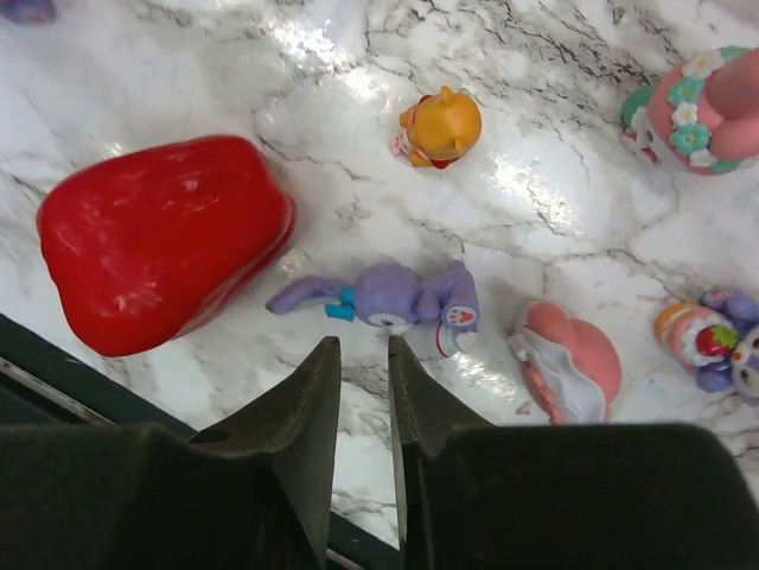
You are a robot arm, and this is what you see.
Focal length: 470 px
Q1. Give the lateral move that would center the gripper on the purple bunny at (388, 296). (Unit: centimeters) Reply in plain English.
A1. Just about 0.9 cm to the right.

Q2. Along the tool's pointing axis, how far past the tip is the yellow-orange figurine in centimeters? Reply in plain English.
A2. 6.9 cm ahead.

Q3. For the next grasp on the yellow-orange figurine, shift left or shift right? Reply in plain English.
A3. Right.

